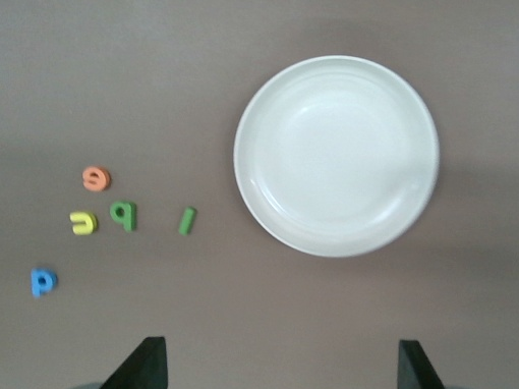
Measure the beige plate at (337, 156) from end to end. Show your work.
Actual span ≈ 19.9 cm
Edge pixels: (233, 156), (439, 156)
Span in the image = 439 − 233 = 206 px
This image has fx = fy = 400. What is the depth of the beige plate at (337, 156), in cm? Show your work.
Depth = focal length × actual span ÷ span in the image = 400 × 19.9 ÷ 206 = 38.6 cm
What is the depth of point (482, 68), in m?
0.379
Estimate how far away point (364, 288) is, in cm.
44.8
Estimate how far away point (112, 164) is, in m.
0.422
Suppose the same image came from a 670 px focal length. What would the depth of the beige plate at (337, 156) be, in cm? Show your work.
Depth = focal length × actual span ÷ span in the image = 670 × 19.9 ÷ 206 = 64.7 cm
